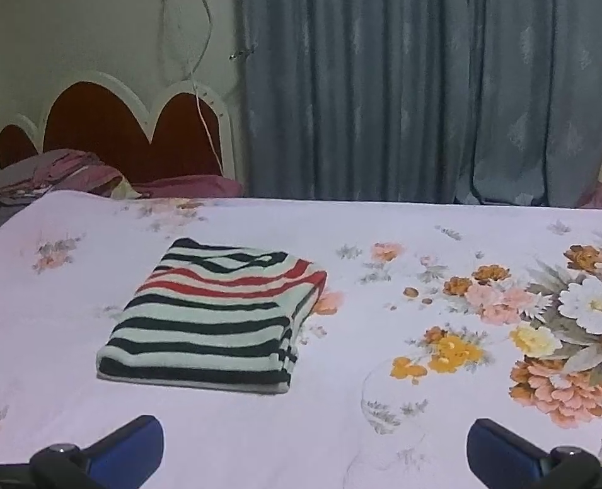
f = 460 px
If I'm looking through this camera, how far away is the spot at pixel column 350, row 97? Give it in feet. Approx. 5.9 feet
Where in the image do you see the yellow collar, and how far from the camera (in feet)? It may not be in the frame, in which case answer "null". null
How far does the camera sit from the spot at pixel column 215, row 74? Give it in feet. Approx. 6.2 feet
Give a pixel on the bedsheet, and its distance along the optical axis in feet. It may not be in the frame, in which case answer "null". column 454, row 450, 1.2 feet
